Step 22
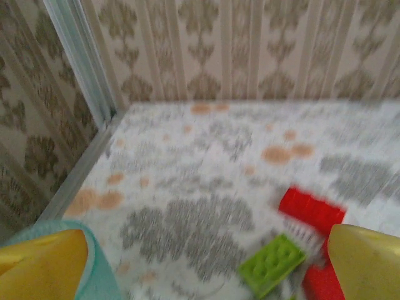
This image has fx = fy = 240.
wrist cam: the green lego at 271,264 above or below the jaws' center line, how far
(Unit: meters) 0.13 m down
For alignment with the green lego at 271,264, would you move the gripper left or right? right
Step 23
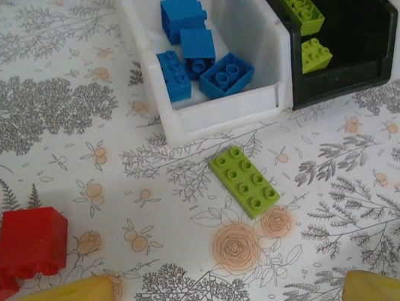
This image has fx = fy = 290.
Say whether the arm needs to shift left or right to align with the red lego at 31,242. left
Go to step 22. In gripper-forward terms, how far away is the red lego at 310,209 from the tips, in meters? 0.14 m
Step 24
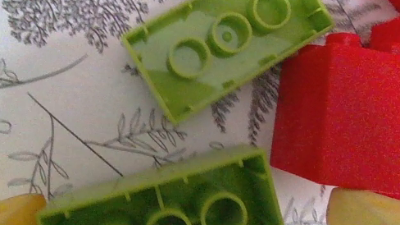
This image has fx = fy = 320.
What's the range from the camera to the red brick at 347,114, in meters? 0.09 m
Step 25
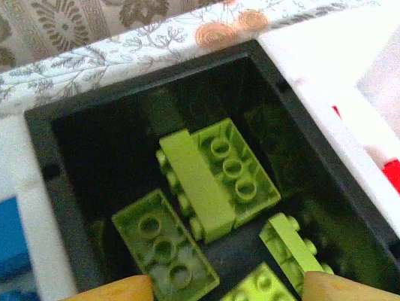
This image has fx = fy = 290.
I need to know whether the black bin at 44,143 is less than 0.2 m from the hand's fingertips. yes
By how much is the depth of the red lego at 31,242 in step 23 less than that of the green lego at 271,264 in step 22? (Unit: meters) 0.04 m
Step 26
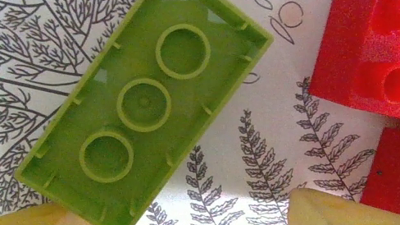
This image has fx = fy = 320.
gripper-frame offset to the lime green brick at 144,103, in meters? 0.01 m to the left; 0.03 m up; 0.00 m forward
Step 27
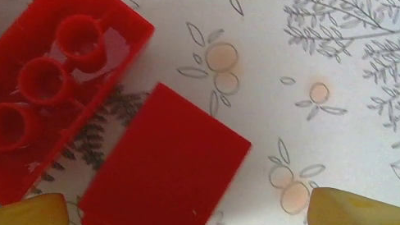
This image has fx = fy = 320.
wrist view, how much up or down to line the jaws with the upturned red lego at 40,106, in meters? 0.03 m up
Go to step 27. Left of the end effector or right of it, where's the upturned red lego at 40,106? left
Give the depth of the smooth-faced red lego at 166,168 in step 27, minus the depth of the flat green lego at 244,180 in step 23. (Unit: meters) -0.17 m
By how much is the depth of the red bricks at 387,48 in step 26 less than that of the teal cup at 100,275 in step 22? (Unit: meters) 0.10 m
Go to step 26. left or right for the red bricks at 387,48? right
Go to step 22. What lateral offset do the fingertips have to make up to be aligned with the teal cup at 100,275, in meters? 0.07 m to the left
